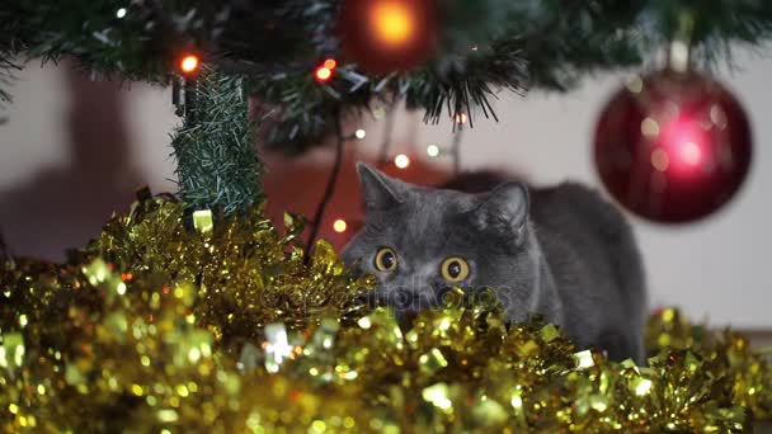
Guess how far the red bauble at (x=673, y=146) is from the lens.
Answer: 60.7 centimetres
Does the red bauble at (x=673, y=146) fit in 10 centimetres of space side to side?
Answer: Yes
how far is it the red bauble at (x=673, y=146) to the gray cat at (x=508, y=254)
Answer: 13.2 centimetres
